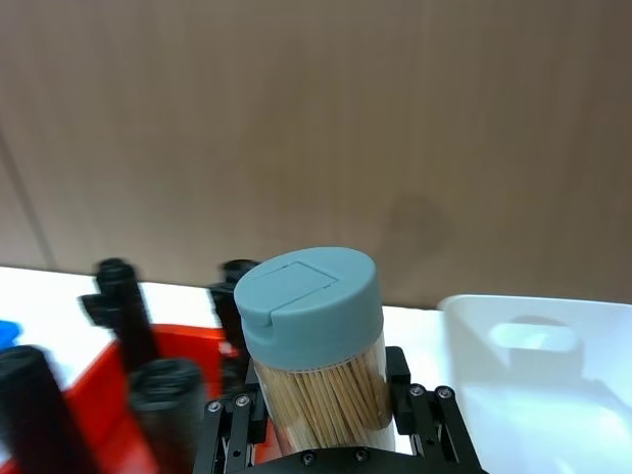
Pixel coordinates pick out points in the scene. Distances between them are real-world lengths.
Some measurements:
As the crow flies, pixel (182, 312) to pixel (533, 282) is 18.3 inches.
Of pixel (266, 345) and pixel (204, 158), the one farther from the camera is pixel (204, 158).
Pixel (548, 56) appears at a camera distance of 14.8 inches.
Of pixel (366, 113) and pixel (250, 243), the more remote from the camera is pixel (250, 243).
